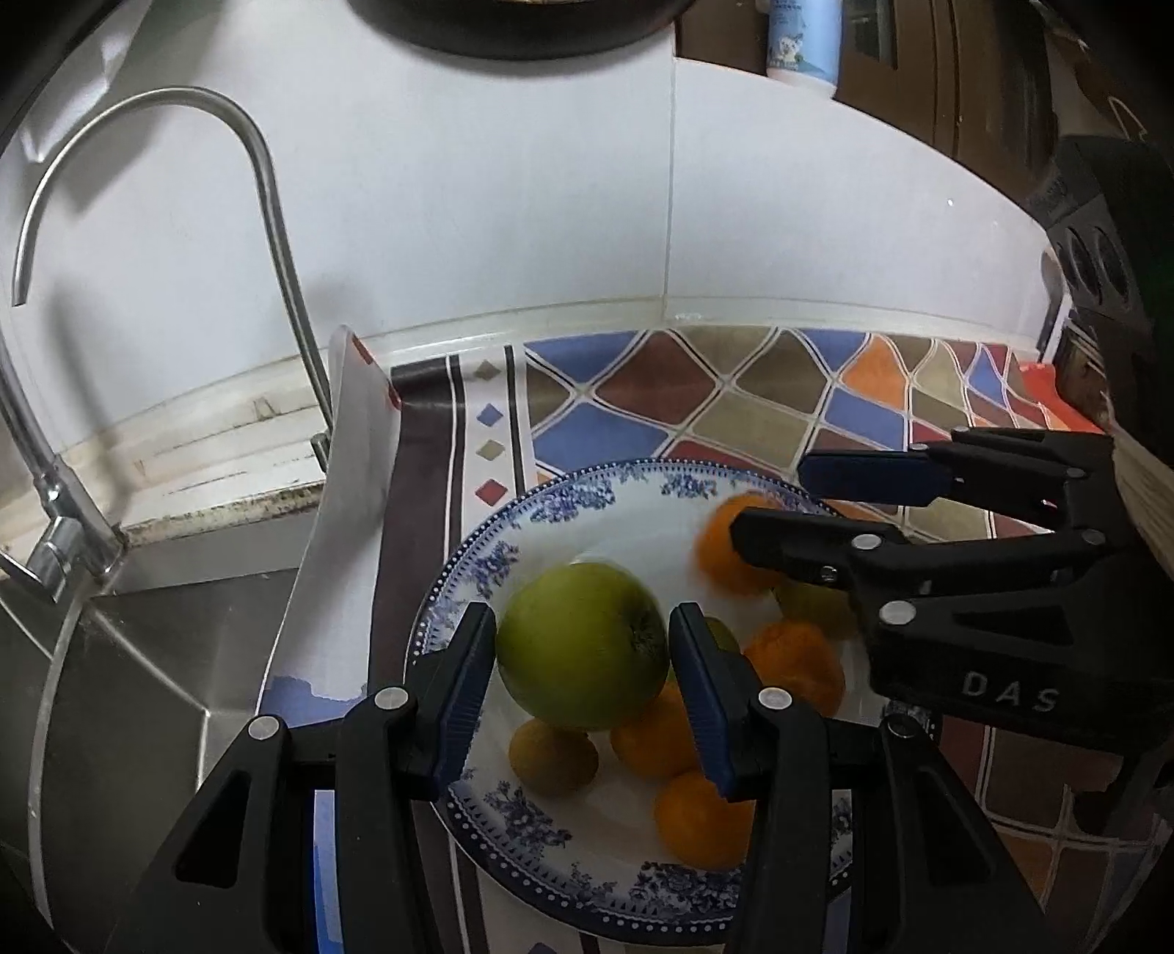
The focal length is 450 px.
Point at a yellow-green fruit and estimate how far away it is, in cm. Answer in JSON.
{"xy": [580, 634], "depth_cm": 10.1}
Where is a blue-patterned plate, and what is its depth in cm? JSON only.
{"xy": [588, 859], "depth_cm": 10.6}
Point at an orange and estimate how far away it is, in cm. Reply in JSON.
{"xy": [789, 654], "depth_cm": 12.9}
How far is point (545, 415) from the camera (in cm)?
29.7
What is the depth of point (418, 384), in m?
0.276
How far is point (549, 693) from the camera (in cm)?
9.9
